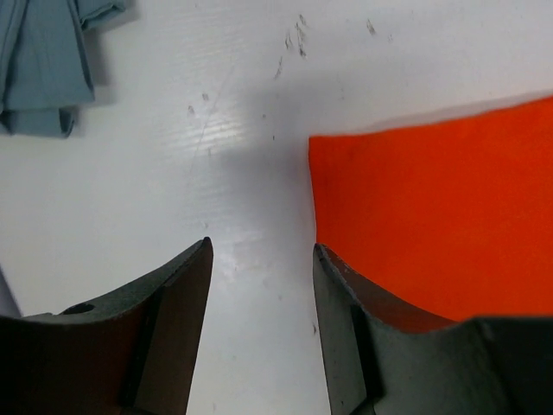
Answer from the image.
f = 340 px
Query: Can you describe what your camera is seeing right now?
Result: Two dark gripper fingers are over a scuffed white surface, with a bright orange-red cloth on the right and a grey-blue folded cloth in the top left corner.
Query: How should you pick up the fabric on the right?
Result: Pinch an edge and lift gently
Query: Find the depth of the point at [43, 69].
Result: Roughly 184 mm
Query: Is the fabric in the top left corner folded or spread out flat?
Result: Folded
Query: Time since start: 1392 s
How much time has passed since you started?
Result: 1392 s
